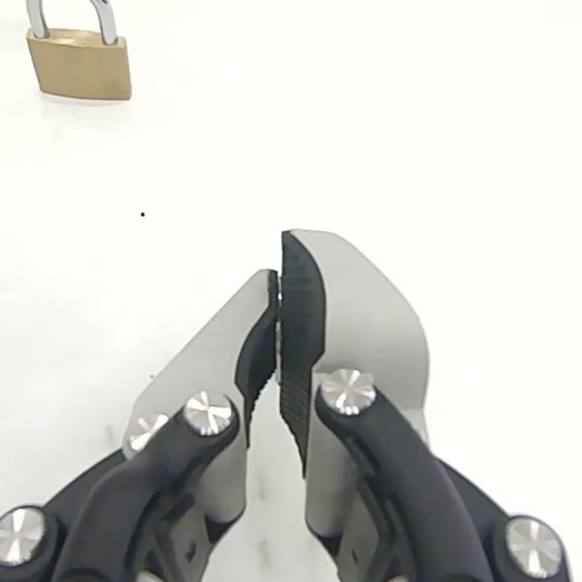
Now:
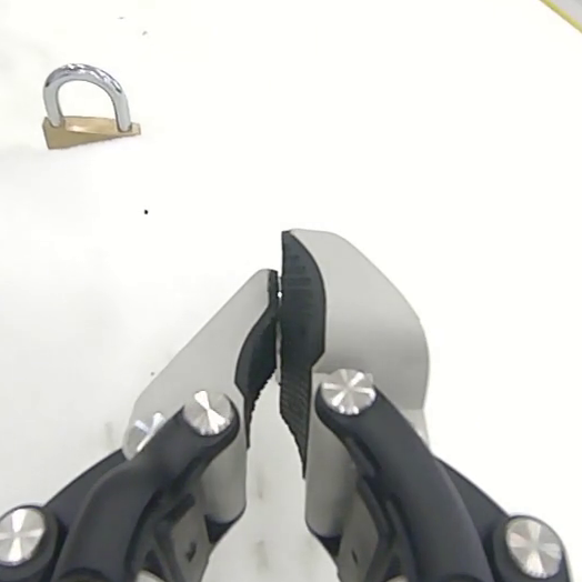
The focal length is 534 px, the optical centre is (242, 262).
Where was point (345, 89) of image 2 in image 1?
[342, 20]
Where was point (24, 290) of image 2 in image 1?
[13, 211]
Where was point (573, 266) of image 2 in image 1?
[563, 200]
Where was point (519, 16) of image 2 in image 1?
out of view
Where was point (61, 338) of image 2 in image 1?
[49, 258]
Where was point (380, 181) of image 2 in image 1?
[373, 112]
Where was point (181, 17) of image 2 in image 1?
out of view
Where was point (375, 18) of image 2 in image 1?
out of view
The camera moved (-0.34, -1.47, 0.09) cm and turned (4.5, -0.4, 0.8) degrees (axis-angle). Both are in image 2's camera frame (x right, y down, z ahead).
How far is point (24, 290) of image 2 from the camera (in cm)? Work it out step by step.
Match in image 1: (13, 211)
Lens distortion: small
With the camera's turn undone = (13, 211) rotated by (-4.5, 0.4, -0.8) degrees = (18, 256)
Disparity in y = 256 − 290 = -34 px
Pixels from centre = 256 − 262 = -6 px
Depth = (focal length × move down − pixels from centre × move ahead) ÷ disparity = (534 × (-1.47) − (-6) × 0.09) ÷ (-34) = (-784.98 − (-0.54)) ÷ (-34) = -784.44 ÷ (-34) = 23.1 cm
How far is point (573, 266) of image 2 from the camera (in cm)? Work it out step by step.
Match in image 1: (563, 200)
Lens distortion: too large to triangulate
Depth by eye ≈ 27.1 cm
